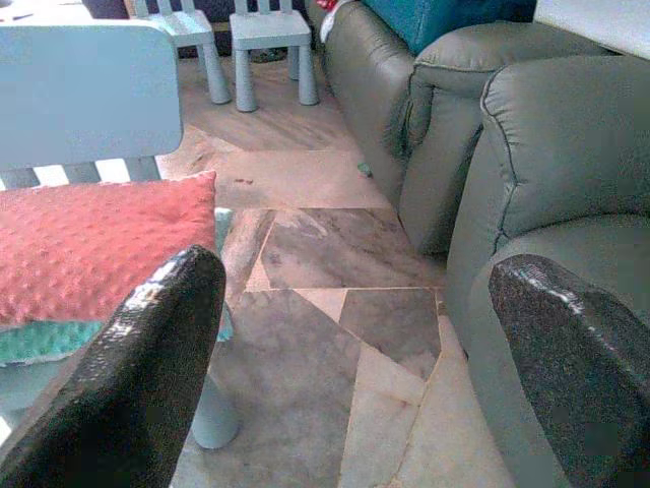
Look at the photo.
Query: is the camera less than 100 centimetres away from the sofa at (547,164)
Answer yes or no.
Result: Yes
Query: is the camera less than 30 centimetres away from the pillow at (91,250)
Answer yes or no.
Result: No
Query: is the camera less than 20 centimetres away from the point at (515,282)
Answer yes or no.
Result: Yes
